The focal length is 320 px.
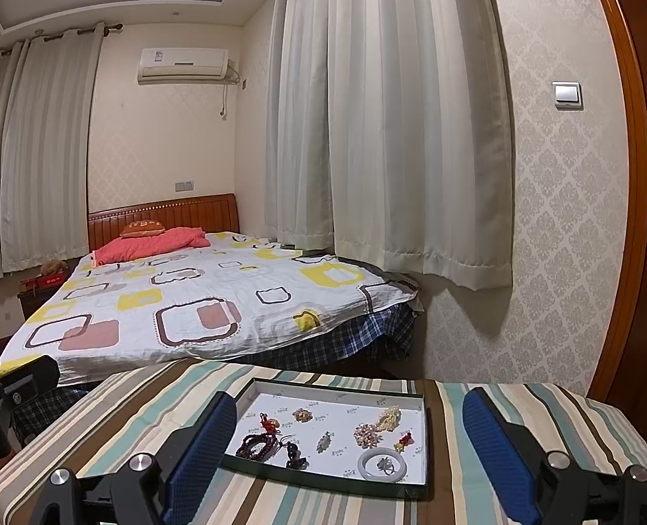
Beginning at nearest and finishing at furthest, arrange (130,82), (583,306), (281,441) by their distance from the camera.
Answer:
(281,441), (583,306), (130,82)

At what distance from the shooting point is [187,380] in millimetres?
634

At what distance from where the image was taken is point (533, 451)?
0.210 ft

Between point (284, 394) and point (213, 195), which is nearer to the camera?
point (284, 394)

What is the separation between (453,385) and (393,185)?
71.2 cm

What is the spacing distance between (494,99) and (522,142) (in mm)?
151

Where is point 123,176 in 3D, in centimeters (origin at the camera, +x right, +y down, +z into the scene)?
(-174.5, -81.0, 235.8)

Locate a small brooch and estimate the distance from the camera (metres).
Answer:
(301, 414), 0.511 metres

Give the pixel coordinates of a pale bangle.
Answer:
(384, 466)

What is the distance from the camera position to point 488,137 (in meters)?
0.79

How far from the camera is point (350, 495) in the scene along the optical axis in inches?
13.39

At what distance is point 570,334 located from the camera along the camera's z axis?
2.298 feet

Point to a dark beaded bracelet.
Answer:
(258, 445)

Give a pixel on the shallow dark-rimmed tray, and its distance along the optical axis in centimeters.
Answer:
(326,484), 34.6 centimeters

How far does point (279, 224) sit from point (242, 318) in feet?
3.18

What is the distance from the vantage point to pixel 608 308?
59.7 centimetres

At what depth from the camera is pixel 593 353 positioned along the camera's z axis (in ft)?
2.08

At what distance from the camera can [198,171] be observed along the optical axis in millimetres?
2759

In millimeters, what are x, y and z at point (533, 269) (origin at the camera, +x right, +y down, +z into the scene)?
(610, 1, 798)

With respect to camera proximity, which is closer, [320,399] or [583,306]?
[320,399]

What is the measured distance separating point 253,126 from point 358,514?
107.08 inches
